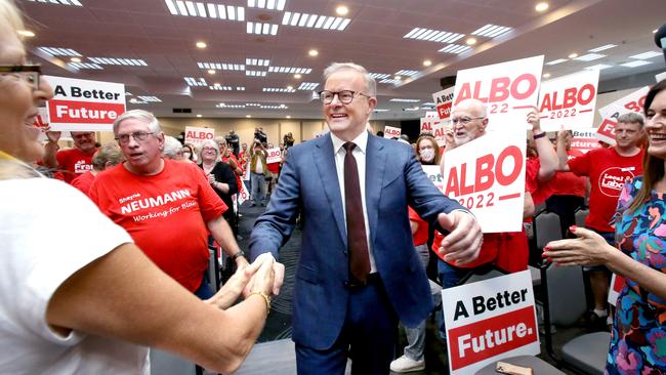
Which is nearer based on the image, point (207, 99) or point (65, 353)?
point (65, 353)

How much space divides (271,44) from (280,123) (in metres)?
15.5

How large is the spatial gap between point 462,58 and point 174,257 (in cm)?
1043

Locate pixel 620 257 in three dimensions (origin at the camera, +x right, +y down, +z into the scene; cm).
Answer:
(112, 27, 134)

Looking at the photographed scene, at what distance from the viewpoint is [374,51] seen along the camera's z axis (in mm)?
9719

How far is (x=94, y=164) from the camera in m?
2.88

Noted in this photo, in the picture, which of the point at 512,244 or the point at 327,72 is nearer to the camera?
the point at 327,72

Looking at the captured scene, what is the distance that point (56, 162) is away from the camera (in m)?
3.50

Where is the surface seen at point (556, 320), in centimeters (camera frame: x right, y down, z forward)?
(138, 82, 211)

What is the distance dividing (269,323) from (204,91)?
14567 millimetres

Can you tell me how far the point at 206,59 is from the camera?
406 inches

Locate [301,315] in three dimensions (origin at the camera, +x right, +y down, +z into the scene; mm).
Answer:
(-136, 555, 1490)

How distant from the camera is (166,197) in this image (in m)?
2.12

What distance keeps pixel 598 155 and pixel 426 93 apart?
1336cm

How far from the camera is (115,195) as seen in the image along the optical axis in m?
2.01

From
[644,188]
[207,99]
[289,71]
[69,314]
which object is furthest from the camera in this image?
[207,99]

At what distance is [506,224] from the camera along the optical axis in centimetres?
182

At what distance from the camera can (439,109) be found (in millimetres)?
4441

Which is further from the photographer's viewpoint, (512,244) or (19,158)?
(512,244)

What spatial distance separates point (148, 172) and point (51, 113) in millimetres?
1883

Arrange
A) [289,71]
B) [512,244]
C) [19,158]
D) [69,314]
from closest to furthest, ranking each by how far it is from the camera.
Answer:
[69,314], [19,158], [512,244], [289,71]

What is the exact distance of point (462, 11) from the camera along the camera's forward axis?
22.8 feet

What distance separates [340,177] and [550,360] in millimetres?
2584
